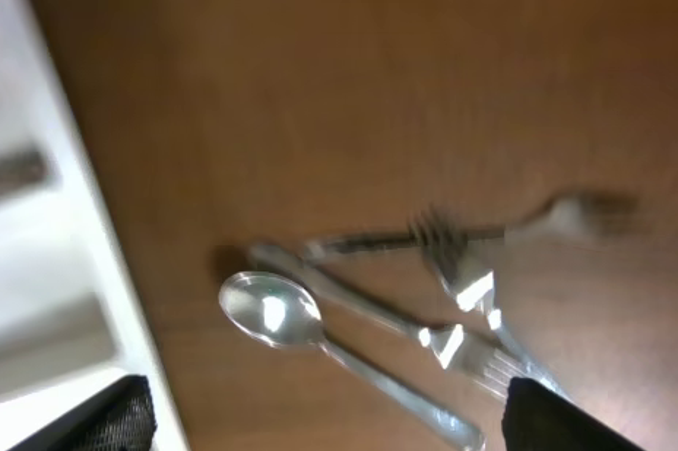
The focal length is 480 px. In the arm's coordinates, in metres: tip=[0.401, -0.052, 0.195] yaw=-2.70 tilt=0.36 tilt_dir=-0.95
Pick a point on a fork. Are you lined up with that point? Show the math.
Fork: at (455, 259)
Going straight down, the gripper lands at: (346, 257)
Error right in the image ≈ 0.066 m
Error up in the image ≈ 0.000 m
Image right, in the arm's axes = (cos(yaw), sin(yaw)) = (cos(-2.70), sin(-2.70)) = (-0.904, -0.427)
Image up, in the arm's axes = (-sin(yaw), cos(yaw)) = (0.427, -0.904)
Move = error right × image right + error up × image up = 0.066 × (-0.904, -0.427) + 0.000 × (0.427, -0.904) = (-0.060, -0.028) m
Target = tip + move = (0.401, -0.052) + (-0.060, -0.028) = (0.341, -0.080) m
Length of the move = √((-0.060)² + (-0.028)²) = 0.066 m
Lined up (within 0.02 m)? 0.066 ≥ 0.02, so no
